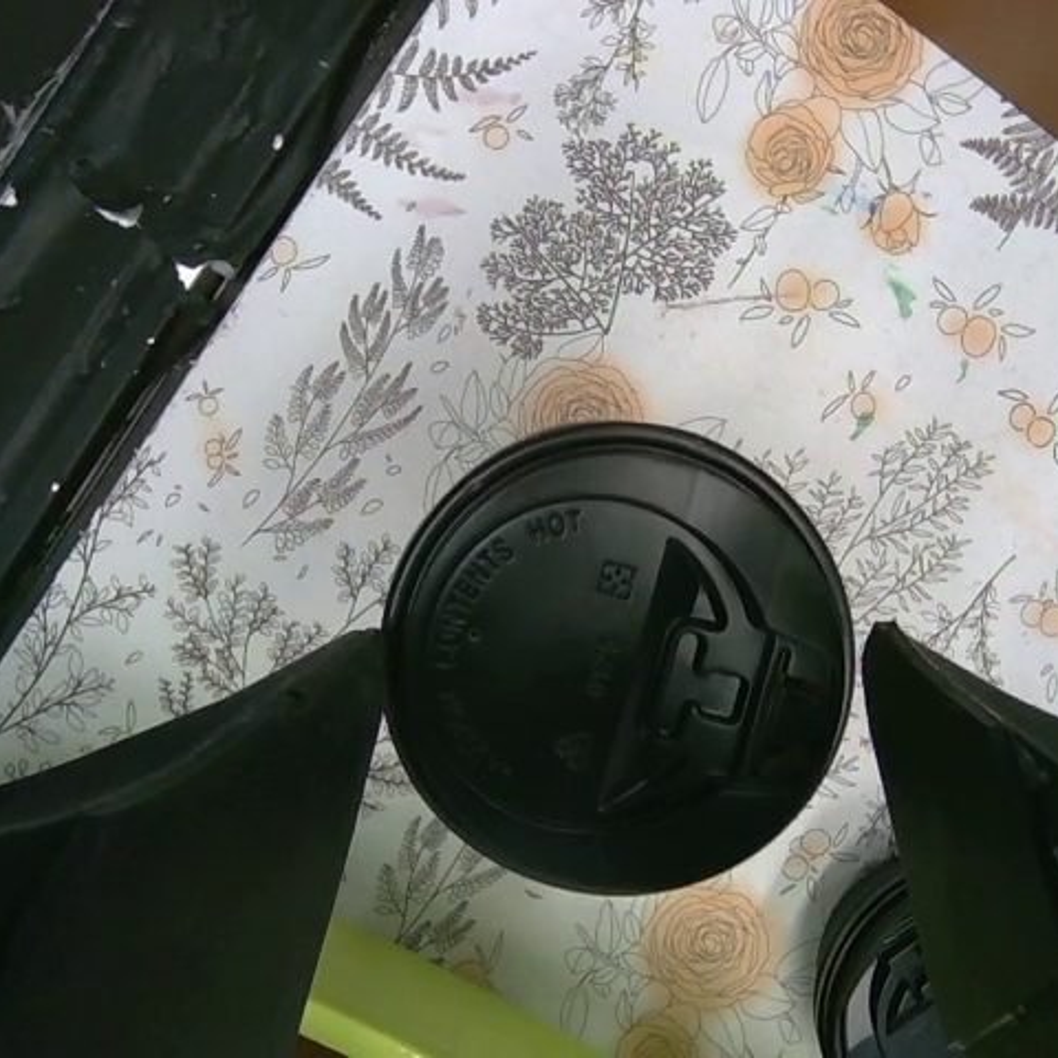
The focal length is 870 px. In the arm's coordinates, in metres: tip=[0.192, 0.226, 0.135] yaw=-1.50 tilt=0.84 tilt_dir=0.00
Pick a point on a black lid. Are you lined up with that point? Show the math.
Black lid: pixel (618, 618)
Where the gripper would land if lowered straight down: (622, 647)
Gap right in the picture ≈ -0.001 m
Gap up in the picture ≈ 0.005 m
Picture right, in the arm's axes = (cos(yaw), sin(yaw)) = (cos(-1.50), sin(-1.50)) = (0.071, -0.997)
Picture up, in the arm's axes = (-sin(yaw), cos(yaw)) = (0.997, 0.071)
Move = gap right × picture right + gap up × picture up = -0.001 × (0.071, -0.997) + 0.005 × (0.997, 0.071) = (0.005, 0.001) m
New position = tip + move = (0.192, 0.226) + (0.005, 0.001) = (0.197, 0.227) m
Length of the move = √(0.005² + 0.001²) = 0.005 m
Lined up (within 0.02 m)? 0.005 < 0.02, so yes
